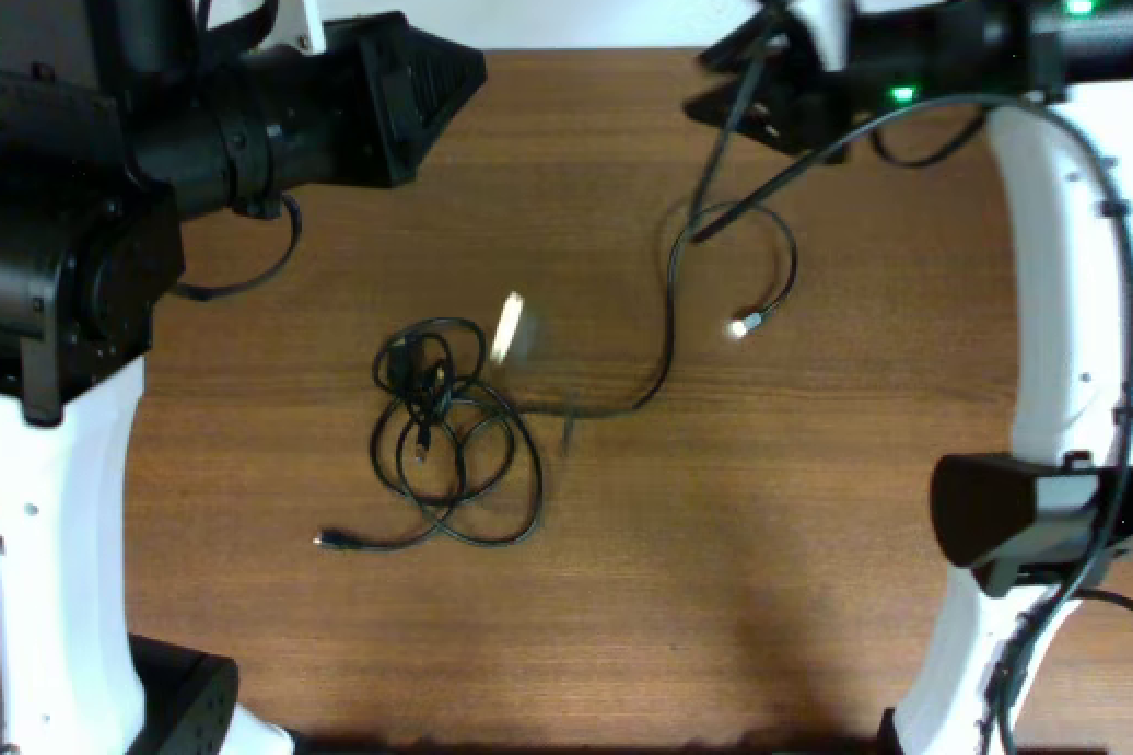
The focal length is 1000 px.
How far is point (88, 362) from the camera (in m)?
0.323
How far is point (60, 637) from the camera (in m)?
0.360
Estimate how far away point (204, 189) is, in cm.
38.1
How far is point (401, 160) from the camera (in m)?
0.408
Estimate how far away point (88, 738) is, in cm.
38.6
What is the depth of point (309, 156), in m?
0.408
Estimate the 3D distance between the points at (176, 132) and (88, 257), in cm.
7.9
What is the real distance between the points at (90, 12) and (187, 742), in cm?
31.2
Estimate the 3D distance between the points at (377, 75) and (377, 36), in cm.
1.5
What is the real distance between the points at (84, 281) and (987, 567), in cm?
46.5
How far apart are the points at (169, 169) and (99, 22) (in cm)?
6.3
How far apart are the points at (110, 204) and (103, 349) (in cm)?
4.8
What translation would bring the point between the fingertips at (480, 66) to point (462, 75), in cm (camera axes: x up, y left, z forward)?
-0.7, 0.8, -0.9
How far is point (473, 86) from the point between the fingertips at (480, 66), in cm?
1.5
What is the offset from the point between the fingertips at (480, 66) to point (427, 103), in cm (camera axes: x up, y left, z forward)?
-2.2, 2.4, -1.4
